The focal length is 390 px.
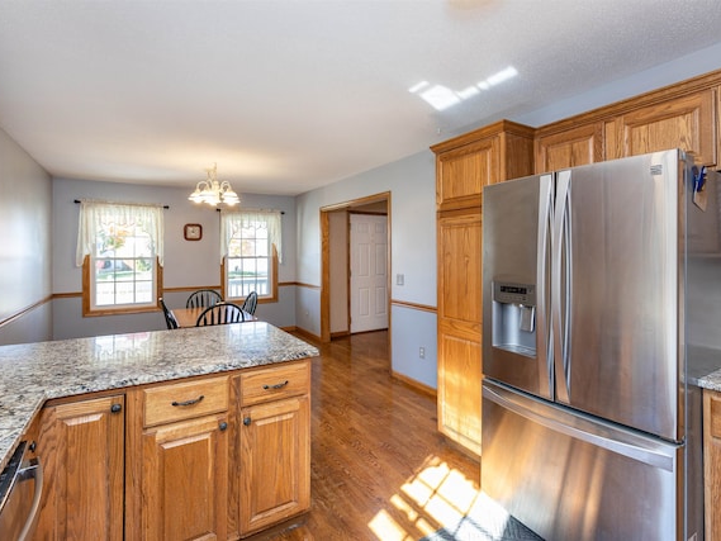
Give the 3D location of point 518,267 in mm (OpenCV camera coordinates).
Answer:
(815, -13, 1986)

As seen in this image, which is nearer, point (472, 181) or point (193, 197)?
point (472, 181)

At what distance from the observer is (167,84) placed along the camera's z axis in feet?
7.81

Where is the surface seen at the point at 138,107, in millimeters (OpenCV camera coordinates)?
(-1535, -1133, 2740)

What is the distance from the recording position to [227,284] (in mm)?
6310

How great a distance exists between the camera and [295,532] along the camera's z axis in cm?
193

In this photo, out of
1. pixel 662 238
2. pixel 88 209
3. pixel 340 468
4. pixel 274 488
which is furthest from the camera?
pixel 88 209

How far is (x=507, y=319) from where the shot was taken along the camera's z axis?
2119mm

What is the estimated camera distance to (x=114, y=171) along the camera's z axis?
4.83 m

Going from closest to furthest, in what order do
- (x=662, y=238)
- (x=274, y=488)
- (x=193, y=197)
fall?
(x=662, y=238) → (x=274, y=488) → (x=193, y=197)

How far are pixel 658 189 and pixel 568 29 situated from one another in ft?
2.94

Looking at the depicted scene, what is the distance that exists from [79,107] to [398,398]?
344cm

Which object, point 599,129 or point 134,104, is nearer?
point 599,129

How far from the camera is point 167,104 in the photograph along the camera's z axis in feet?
8.84

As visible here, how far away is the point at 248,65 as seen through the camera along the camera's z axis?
2.15m

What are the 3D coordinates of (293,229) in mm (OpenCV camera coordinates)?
(-1162, -704, 6812)

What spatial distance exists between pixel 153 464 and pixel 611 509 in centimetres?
188

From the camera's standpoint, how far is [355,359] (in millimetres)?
5061

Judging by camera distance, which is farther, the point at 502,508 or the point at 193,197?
the point at 193,197

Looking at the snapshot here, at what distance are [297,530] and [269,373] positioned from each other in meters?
0.83

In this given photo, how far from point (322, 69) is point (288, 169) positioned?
8.43ft

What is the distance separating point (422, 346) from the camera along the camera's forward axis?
12.8 ft

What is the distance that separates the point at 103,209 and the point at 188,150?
2465 mm
